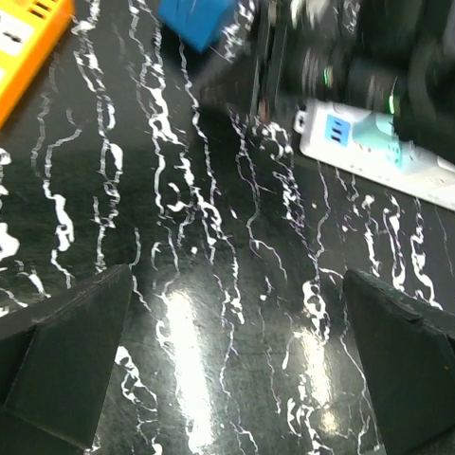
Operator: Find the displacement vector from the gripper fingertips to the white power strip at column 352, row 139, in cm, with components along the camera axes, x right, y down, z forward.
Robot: (13.1, -12.7, 28.8)
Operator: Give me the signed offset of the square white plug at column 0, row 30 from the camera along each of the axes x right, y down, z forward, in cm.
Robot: (-21.0, -17.4, 31.7)
